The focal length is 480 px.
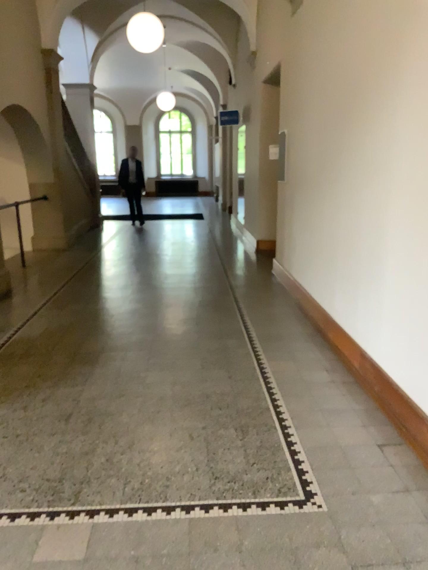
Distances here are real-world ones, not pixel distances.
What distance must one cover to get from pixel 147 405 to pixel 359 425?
1.25 m

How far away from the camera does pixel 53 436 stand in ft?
8.61

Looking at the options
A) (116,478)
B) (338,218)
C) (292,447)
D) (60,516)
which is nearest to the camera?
(60,516)

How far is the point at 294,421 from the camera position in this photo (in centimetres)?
276

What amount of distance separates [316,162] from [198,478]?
2868 millimetres

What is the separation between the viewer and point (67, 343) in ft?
13.1

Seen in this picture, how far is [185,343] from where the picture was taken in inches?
157

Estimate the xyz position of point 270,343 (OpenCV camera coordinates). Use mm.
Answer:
(468, 531, 3969)

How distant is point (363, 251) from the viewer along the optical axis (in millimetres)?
3055

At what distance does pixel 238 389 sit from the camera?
10.4 feet

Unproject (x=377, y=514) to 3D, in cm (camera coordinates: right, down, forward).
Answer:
(69, 99, 202)

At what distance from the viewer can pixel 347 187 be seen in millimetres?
3334

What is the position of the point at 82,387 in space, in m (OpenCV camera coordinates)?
(-0.87, 0.73, 3.20)

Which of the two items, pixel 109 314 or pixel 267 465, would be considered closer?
pixel 267 465

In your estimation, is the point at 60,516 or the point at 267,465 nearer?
the point at 60,516

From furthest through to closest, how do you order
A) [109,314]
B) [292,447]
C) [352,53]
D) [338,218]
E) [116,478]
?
[109,314], [338,218], [352,53], [292,447], [116,478]

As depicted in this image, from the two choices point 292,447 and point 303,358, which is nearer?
point 292,447

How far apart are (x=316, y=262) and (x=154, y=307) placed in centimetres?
176

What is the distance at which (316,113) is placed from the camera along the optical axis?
4.09m

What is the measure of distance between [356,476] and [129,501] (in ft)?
3.47

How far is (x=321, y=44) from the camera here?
12.8ft

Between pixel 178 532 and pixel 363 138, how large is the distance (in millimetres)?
2466

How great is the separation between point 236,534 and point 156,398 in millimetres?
1241
